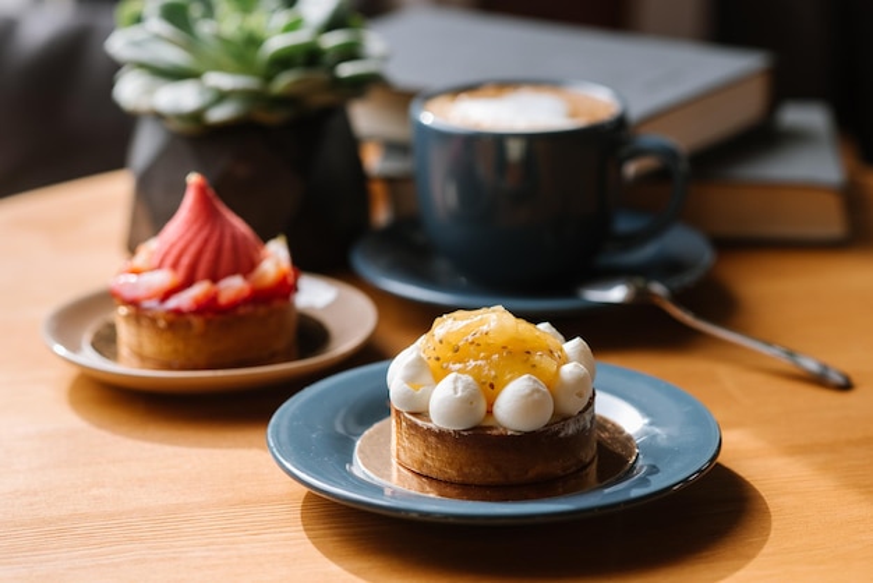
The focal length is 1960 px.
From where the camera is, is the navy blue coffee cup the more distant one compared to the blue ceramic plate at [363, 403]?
yes
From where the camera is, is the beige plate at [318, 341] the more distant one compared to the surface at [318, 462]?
yes
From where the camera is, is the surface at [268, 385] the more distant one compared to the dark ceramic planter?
no
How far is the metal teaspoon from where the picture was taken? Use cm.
Around 82.9 centimeters.
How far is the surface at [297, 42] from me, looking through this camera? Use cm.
86.9 centimeters or so.
